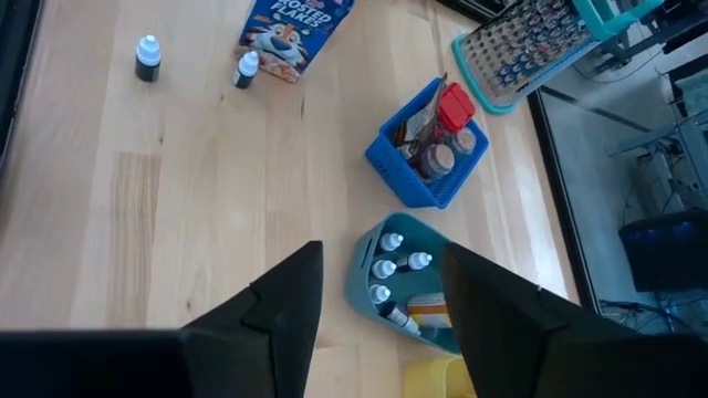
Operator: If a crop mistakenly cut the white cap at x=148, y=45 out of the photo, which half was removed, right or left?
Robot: Left.
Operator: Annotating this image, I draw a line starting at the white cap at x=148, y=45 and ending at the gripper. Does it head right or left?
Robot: Right.
